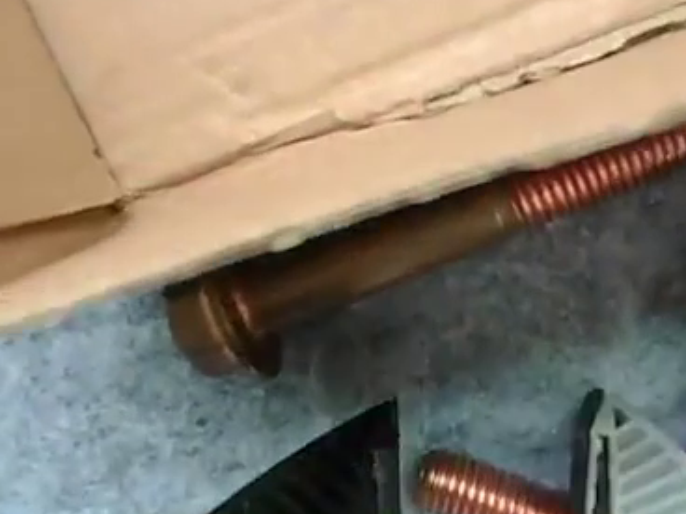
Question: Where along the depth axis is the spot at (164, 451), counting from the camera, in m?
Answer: About 0.119 metres

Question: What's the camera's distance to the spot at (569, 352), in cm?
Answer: About 10.8 centimetres

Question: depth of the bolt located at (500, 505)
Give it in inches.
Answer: About 4.3 inches

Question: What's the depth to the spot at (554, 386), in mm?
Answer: About 109 millimetres

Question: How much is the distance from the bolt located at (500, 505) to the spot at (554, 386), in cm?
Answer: About 1.8 centimetres

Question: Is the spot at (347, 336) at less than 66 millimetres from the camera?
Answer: Nope

